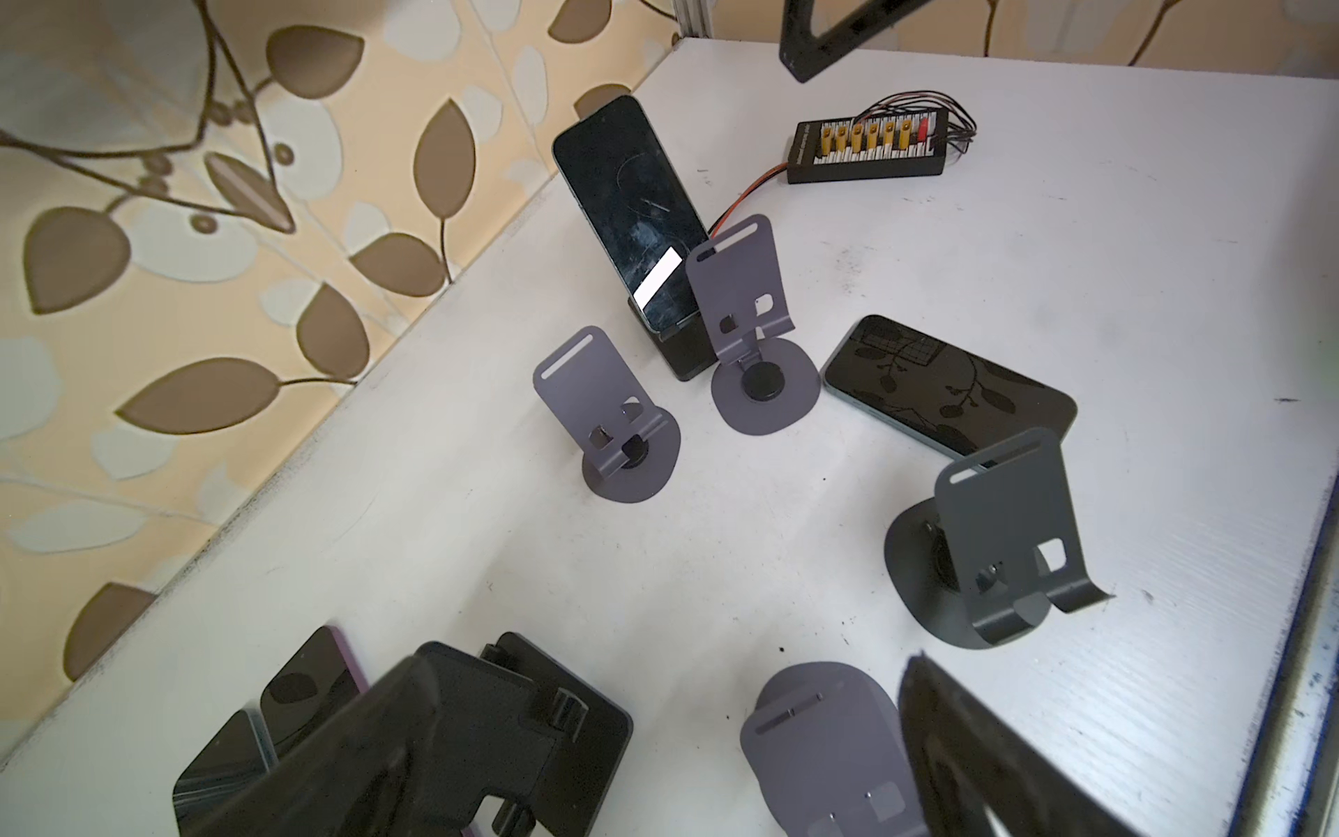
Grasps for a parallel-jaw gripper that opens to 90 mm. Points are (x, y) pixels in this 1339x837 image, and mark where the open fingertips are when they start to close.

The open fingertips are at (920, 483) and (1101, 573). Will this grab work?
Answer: No

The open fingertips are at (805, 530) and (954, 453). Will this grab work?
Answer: No

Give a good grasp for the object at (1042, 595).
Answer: [[921, 547], [1089, 500]]

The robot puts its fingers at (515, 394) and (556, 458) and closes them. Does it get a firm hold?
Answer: No

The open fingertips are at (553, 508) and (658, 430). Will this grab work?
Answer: No

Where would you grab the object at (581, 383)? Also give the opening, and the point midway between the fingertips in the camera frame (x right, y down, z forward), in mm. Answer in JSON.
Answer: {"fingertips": [[541, 418], [637, 354]], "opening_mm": 77, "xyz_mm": [-54, -19, 319]}

